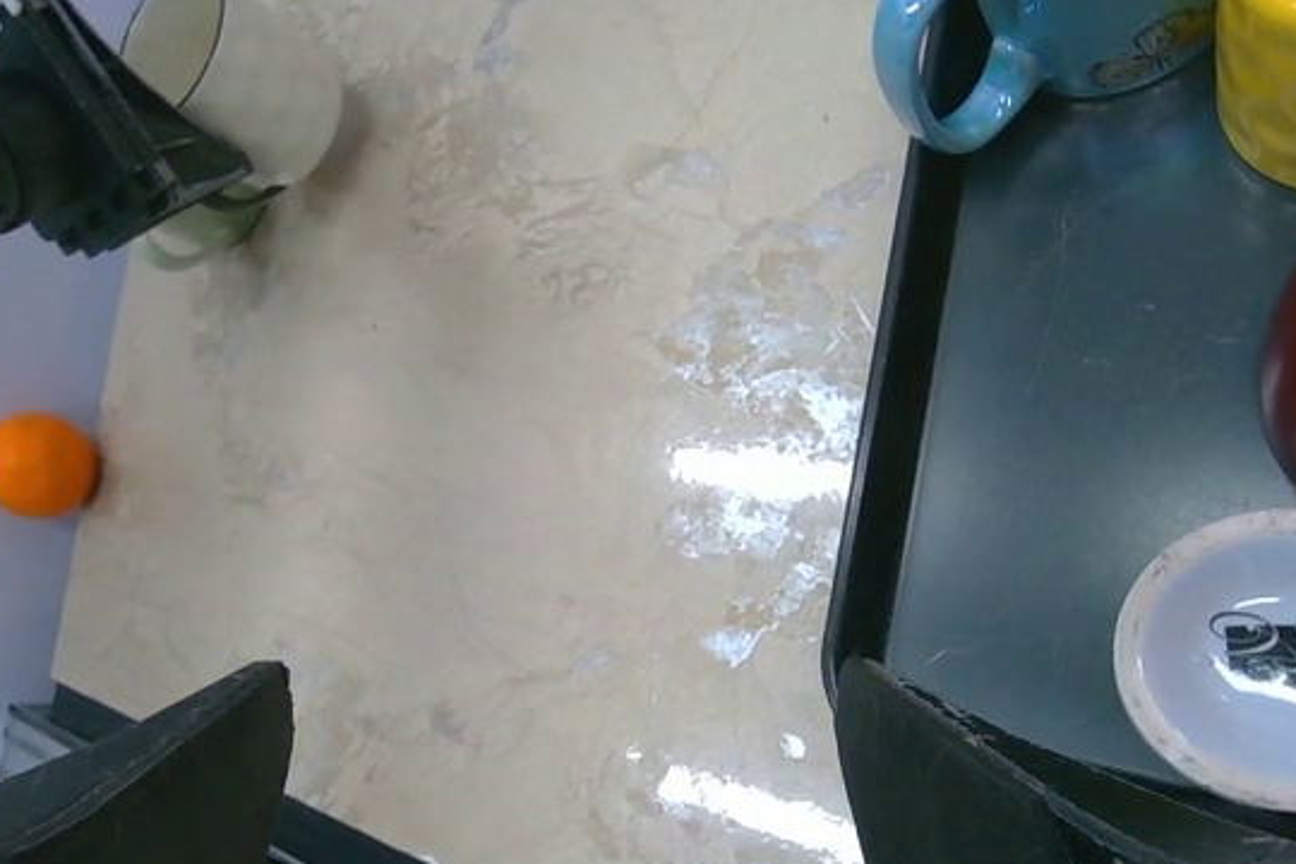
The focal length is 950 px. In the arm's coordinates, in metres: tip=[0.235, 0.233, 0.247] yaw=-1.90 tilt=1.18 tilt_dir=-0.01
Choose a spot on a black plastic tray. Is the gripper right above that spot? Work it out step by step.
Black plastic tray: pixel (1090, 267)
Spot straight below the gripper: (960, 722)
Error right in the picture ≈ 0.057 m
Error up in the picture ≈ 0.153 m
Picture right, in the arm's axes = (cos(yaw), sin(yaw)) = (cos(-1.90), sin(-1.90)) = (-0.323, -0.946)
Picture up, in the arm's axes = (-sin(yaw), cos(yaw)) = (0.946, -0.323)
Move = error right * picture right + error up * picture up = 0.057 * (-0.323, -0.946) + 0.153 * (0.946, -0.323) = (0.126, -0.103) m
Target = tip + move = (0.235, 0.233) + (0.126, -0.103) = (0.361, 0.130) m
Length of the move = sqrt(0.126^2 + (-0.103)^2) = 0.163 m
Lined up (within 0.02 m)? 0.163 >= 0.02, so no
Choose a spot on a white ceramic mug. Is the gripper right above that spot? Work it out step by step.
White ceramic mug: pixel (222, 56)
Spot straight below the gripper: (960, 722)
Error right in the picture ≈ -0.285 m
Error up in the picture ≈ 0.323 m
Picture right, in the arm's axes = (cos(yaw), sin(yaw)) = (cos(-1.90), sin(-1.90)) = (-0.323, -0.946)
Picture up, in the arm's axes = (-sin(yaw), cos(yaw)) = (0.946, -0.323)
Move = error right * picture right + error up * picture up = -0.285 * (-0.323, -0.946) + 0.323 * (0.946, -0.323) = (0.398, 0.165) m
Target = tip + move = (0.235, 0.233) + (0.398, 0.165) = (0.633, 0.398) m
Length of the move = sqrt(0.398^2 + 0.165^2) = 0.431 m
Lined up (within 0.02 m)? 0.431 >= 0.02, so no
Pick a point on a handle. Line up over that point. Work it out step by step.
Handle: pixel (994, 97)
Spot straight below the gripper: (960, 722)
Error right in the picture ≈ 0.038 m
Error up in the picture ≈ 0.212 m
Picture right, in the arm's axes = (cos(yaw), sin(yaw)) = (cos(-1.90), sin(-1.90)) = (-0.323, -0.946)
Picture up, in the arm's axes = (-sin(yaw), cos(yaw)) = (0.946, -0.323)
Move = error right * picture right + error up * picture up = 0.038 * (-0.323, -0.946) + 0.212 * (0.946, -0.323) = (0.188, -0.104) m
Target = tip + move = (0.235, 0.233) + (0.188, -0.104) = (0.423, 0.129) m
Length of the move = sqrt(0.188^2 + (-0.104)^2) = 0.215 m
Lined up to begin with (within 0.02 m)? 0.215 >= 0.02, so no
